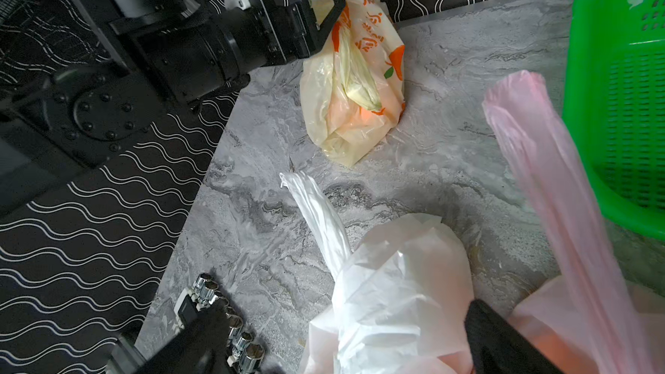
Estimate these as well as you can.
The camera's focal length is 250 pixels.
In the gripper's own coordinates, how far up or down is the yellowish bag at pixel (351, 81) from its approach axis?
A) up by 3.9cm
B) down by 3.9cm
A
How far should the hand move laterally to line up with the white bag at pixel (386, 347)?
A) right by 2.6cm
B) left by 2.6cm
A
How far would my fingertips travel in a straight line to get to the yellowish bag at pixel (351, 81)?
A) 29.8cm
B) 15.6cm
A
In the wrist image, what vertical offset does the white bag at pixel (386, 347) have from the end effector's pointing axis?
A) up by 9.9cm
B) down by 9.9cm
B
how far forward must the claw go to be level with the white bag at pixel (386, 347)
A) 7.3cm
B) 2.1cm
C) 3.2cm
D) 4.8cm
D
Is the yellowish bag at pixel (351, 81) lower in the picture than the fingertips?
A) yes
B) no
B
